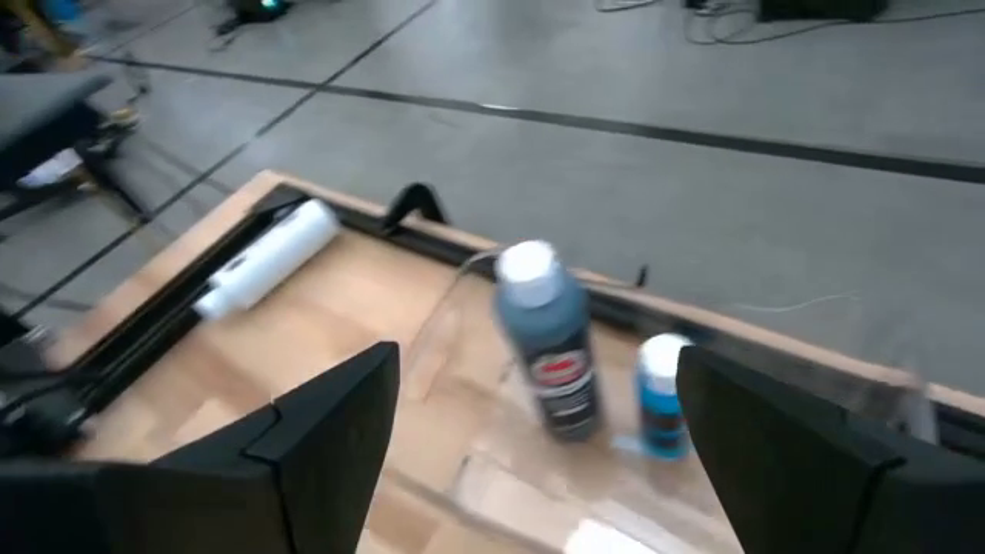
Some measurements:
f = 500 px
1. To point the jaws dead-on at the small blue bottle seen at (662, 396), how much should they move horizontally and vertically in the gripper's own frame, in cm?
Move 8.2 centimetres to the right and 10.0 centimetres down.
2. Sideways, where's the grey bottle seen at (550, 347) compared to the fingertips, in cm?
Something like 2.0 centimetres to the right.
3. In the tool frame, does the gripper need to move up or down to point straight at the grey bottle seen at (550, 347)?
In the end effector's frame, pointing straight at the grey bottle seen at (550, 347) requires the gripper to move down.
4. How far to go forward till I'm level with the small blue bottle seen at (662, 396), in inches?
5.4 inches ahead.
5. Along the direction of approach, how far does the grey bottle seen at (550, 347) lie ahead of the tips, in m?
Looks like 0.143 metres.
